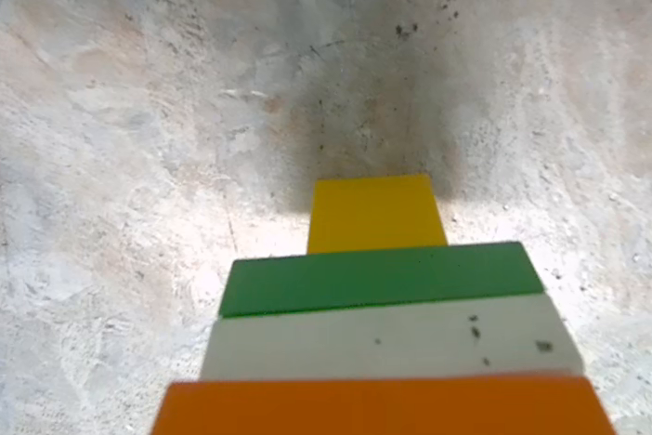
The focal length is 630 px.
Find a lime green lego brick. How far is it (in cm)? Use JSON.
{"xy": [382, 277], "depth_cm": 12.3}
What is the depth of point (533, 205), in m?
0.184
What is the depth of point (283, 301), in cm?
11.8
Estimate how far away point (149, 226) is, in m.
0.179
